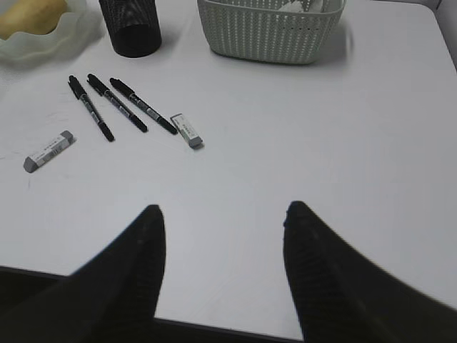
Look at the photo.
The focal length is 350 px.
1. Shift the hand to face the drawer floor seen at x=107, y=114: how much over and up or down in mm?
No drawer floor in view, so I can't say.
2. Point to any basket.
x=268, y=29
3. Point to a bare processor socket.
I don't see any bare processor socket in this image.
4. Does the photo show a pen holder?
yes
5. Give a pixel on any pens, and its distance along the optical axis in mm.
x=118, y=106, 445 mm
